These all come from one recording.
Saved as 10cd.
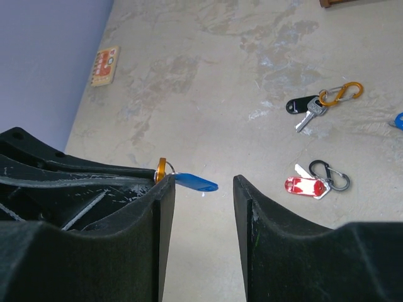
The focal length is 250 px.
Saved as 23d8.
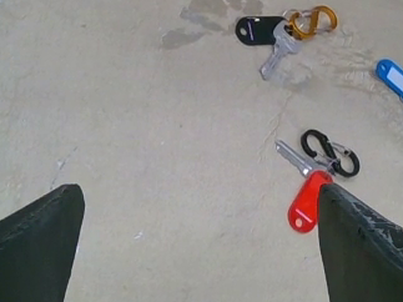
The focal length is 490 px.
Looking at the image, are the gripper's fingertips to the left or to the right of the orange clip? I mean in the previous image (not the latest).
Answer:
Left.
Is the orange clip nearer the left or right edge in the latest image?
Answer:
Right.
